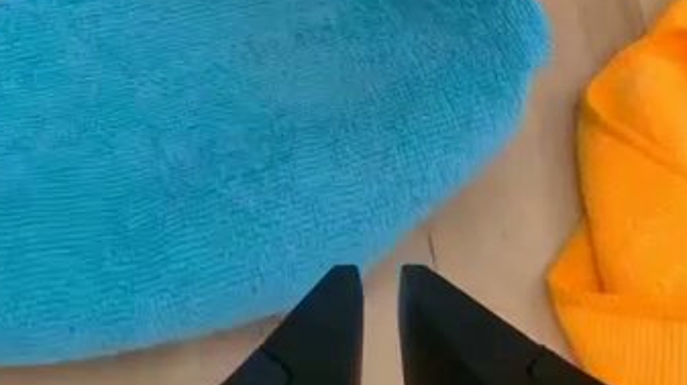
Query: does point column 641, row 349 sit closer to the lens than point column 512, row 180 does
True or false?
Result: True
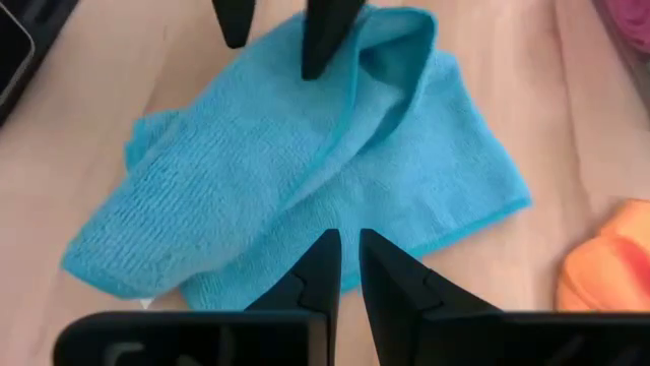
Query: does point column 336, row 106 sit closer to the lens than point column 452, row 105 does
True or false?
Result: True
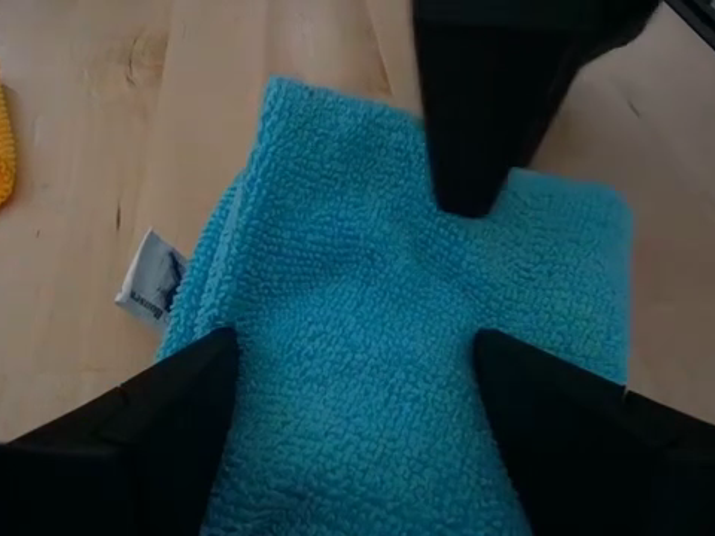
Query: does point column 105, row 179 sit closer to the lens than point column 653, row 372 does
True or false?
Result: False
